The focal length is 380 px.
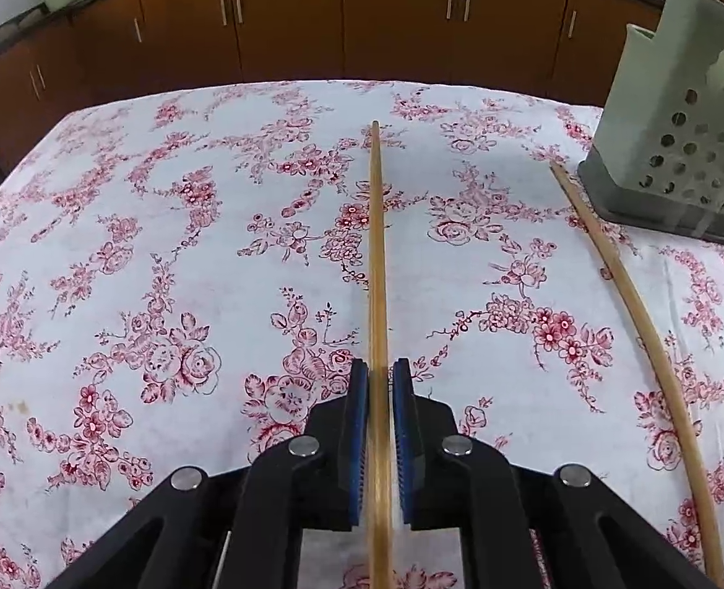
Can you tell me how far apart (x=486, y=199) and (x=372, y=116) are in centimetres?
10.3

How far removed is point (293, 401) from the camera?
128 millimetres

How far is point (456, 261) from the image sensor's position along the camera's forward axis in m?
0.17

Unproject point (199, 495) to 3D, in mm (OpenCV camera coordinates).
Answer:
(-31, 38, 60)

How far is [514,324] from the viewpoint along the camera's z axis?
14.6 cm

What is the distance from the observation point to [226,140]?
22.7cm

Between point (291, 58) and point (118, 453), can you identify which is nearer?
point (118, 453)

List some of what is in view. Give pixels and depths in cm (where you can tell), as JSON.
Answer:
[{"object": "wooden chopstick", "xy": [377, 258], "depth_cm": 16.2}, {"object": "floral tablecloth", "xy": [133, 277], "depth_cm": 16.1}, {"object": "pale green perforated utensil holder", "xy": [702, 121]}]

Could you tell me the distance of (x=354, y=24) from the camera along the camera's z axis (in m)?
1.04

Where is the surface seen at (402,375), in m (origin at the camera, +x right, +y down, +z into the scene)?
(0.012, 0.023, 0.109)

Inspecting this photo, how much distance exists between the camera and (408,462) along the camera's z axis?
0.07m

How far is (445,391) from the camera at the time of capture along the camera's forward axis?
0.427ft

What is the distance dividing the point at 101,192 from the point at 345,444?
9.07 inches

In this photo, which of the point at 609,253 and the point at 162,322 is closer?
the point at 162,322

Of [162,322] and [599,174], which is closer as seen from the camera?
[162,322]

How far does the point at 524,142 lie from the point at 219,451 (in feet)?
0.82

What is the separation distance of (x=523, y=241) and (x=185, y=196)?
0.602 ft

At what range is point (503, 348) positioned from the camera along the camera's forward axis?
0.458 ft
